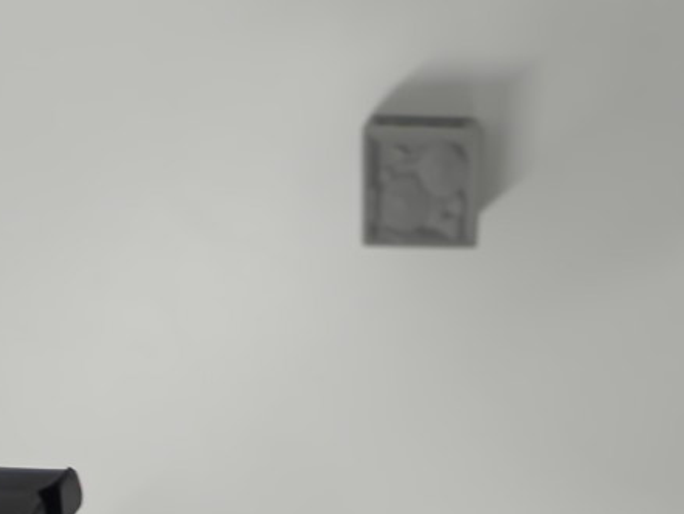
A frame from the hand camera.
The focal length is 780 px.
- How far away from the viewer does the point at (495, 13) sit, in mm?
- 384 mm.
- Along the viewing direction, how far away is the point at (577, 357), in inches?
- 17 in from the camera.
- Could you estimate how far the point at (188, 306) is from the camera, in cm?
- Somewhere near 44 cm.
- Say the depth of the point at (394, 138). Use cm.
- Roughly 35 cm from the viewpoint.
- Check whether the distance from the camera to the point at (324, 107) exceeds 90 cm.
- no
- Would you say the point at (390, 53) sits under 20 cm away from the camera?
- no
